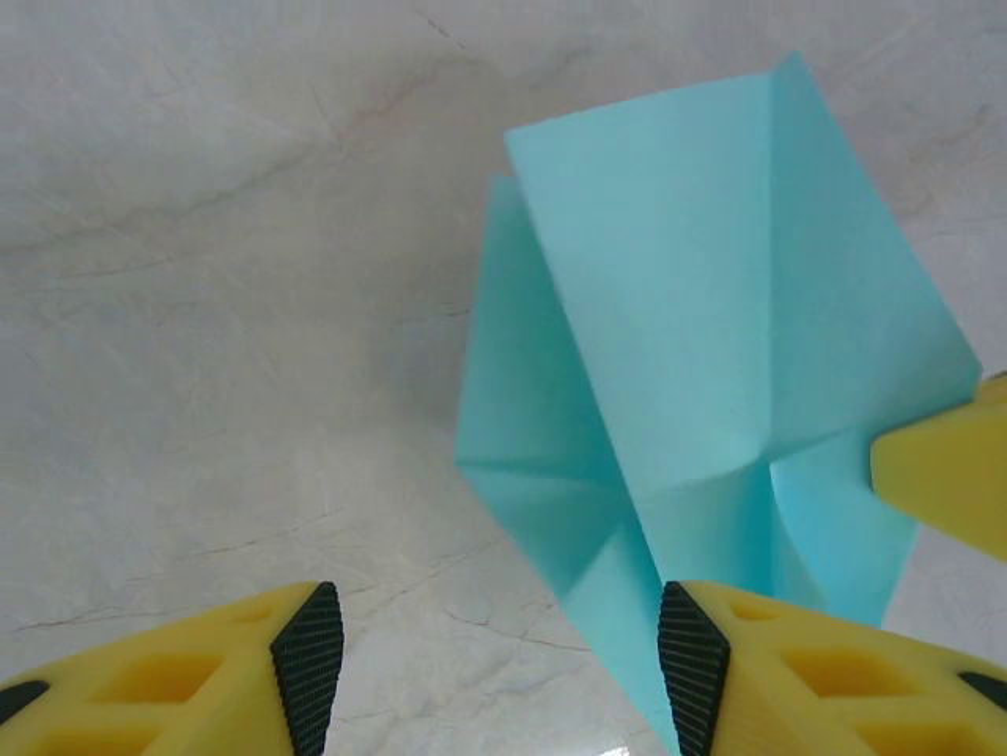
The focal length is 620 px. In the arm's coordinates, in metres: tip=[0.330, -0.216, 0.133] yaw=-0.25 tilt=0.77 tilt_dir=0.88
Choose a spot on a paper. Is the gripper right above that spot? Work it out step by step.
Paper: at (708, 314)
Spot straight below the gripper: (357, 566)
Error right in the picture ~ 0.062 m
Error up in the picture ~ 0.060 m
Picture right, in the arm's axes = (cos(yaw), sin(yaw)) = (cos(-0.25), sin(-0.25)) = (0.969, -0.247)
Picture up, in the arm's axes = (-sin(yaw), cos(yaw)) = (0.247, 0.969)
Move = error right * picture right + error up * picture up = 0.062 * (0.969, -0.247) + 0.060 * (0.247, 0.969) = (0.075, 0.043) m
New position = tip + move = (0.330, -0.216) + (0.075, 0.043) = (0.405, -0.173) m
Distance to move = sqrt(0.075**2 + 0.043**2) = 0.086 m
Lined up (within 0.02 m)? 0.086 >= 0.02, so no
